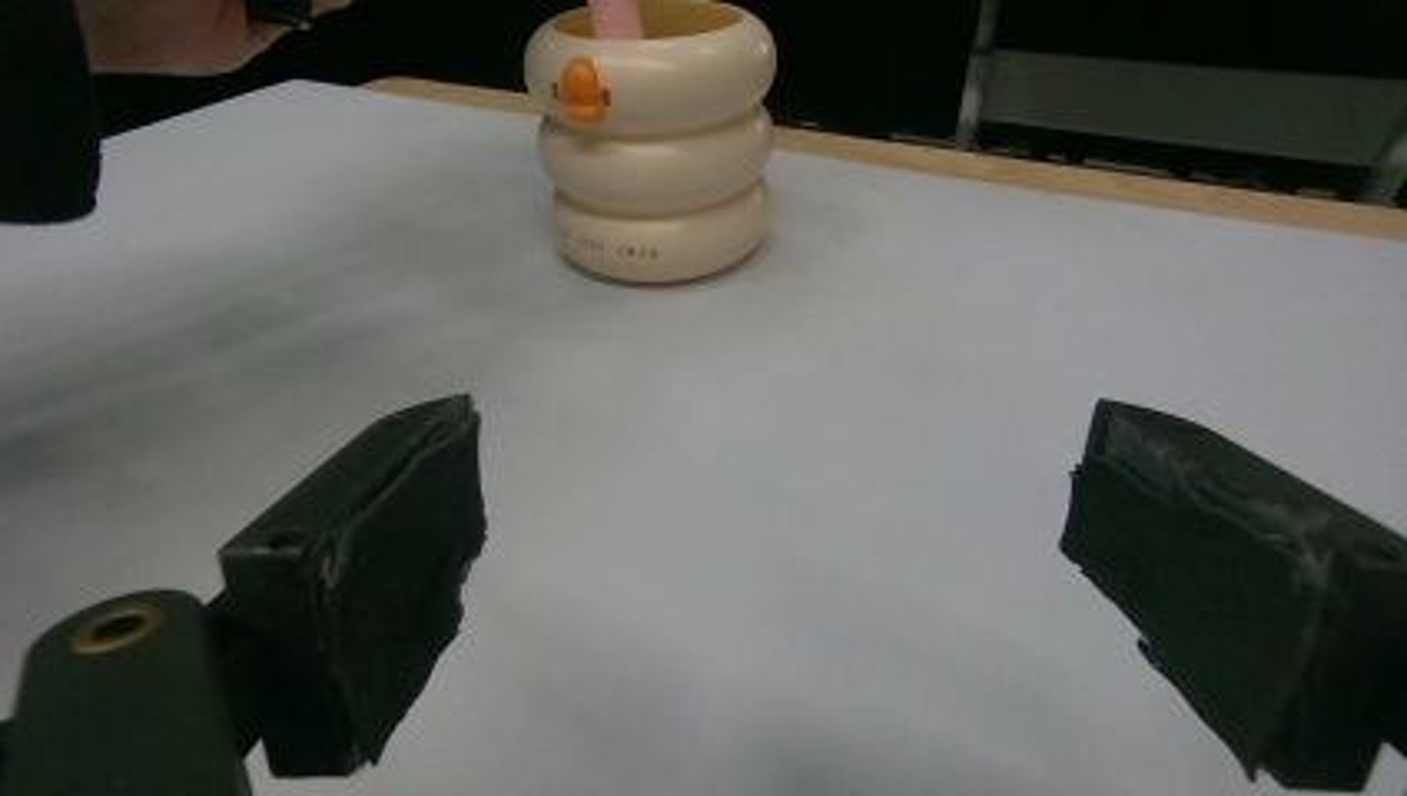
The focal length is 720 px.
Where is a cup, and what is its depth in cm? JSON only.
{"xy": [658, 124], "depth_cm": 27.0}
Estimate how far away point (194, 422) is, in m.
0.253
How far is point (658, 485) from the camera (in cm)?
22.2
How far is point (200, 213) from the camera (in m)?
0.398
